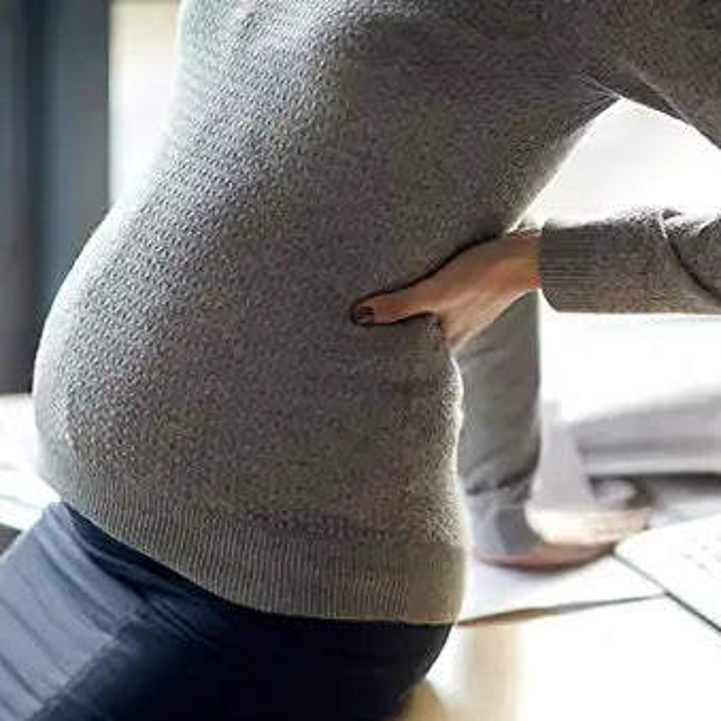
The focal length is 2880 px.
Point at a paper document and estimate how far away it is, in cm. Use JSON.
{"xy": [549, 588], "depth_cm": 223.4}
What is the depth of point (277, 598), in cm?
193.4
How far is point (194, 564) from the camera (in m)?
1.94
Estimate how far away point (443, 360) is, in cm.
196.3
